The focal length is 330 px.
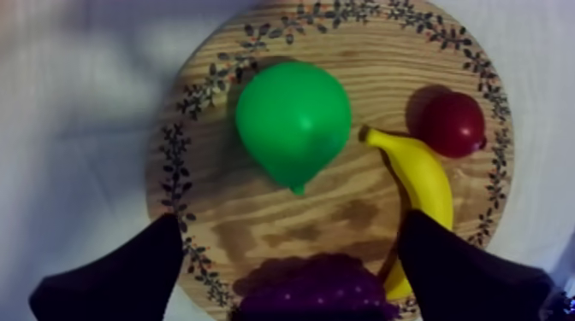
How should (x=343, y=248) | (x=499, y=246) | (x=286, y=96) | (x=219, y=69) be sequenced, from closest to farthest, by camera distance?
(x=286, y=96) → (x=219, y=69) → (x=343, y=248) → (x=499, y=246)

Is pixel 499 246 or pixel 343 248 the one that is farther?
pixel 499 246

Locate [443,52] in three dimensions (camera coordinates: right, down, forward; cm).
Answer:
(12.5, -8.8, 23.2)

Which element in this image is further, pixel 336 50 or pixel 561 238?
pixel 561 238

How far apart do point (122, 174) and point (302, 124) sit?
0.478ft

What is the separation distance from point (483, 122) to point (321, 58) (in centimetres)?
13.0

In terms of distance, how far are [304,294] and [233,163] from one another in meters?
0.113

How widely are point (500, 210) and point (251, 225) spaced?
0.246 metres

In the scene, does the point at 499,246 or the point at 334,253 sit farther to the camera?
the point at 499,246

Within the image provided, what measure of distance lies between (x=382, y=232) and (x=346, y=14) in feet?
0.598

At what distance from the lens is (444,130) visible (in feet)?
0.720

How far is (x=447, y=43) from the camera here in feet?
0.753

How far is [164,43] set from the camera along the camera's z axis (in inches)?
8.31

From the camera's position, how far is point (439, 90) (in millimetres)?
243

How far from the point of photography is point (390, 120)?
0.247 metres

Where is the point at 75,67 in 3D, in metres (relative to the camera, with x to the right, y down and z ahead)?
(-0.158, -0.072, 0.204)

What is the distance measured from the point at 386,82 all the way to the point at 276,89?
0.098 m

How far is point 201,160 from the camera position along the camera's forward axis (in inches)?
9.15

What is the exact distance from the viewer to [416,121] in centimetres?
24.9

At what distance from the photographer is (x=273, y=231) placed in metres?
0.261

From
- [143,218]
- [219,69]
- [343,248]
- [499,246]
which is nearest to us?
[219,69]

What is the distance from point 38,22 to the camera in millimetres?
187

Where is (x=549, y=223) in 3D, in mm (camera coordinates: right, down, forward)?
(339, 78, 321)
